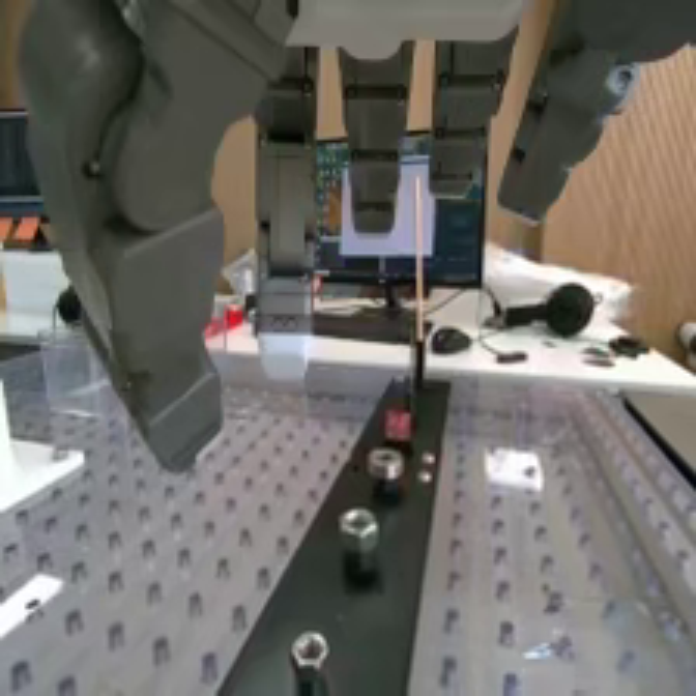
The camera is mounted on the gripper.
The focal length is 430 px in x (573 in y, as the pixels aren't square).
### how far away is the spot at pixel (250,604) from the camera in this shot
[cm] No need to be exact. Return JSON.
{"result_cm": 21}

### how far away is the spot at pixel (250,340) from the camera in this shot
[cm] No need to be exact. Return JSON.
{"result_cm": 101}

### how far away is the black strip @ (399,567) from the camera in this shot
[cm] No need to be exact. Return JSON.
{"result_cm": 22}

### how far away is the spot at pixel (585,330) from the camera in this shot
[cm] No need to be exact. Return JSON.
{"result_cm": 109}

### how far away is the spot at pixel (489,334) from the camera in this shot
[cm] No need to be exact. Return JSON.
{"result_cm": 107}

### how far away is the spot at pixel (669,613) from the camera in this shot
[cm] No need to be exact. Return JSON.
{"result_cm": 20}

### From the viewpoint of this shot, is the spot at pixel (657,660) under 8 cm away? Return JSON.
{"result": false}

